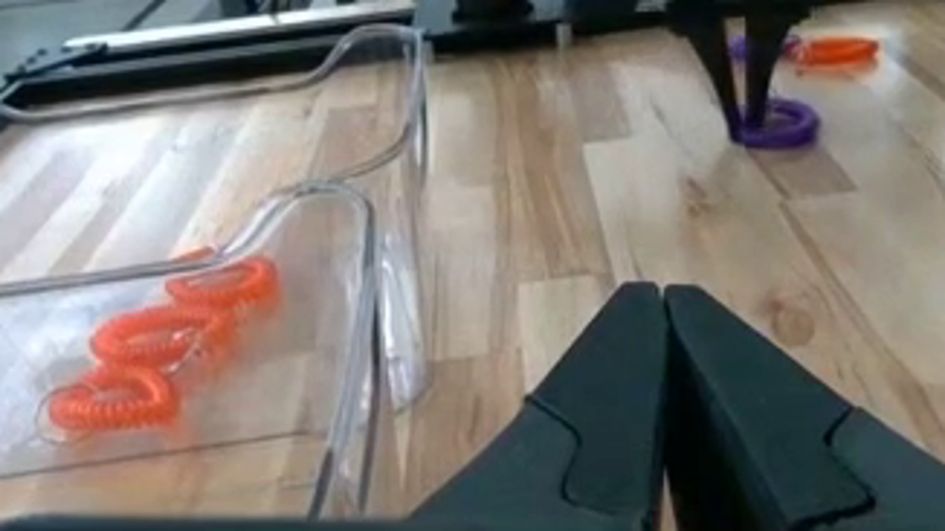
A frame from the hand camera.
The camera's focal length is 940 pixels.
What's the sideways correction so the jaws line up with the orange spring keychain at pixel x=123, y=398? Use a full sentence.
The lateral shift required before the jaws line up with the orange spring keychain at pixel x=123, y=398 is 7.7 inches to the left.
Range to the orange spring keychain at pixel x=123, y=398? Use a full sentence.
The range from the camera to the orange spring keychain at pixel x=123, y=398 is 14.6 inches.
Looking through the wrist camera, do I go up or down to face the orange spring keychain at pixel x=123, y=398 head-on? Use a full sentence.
Judging by the wrist camera, the tool tip reaches alignment with the orange spring keychain at pixel x=123, y=398 by moving down.
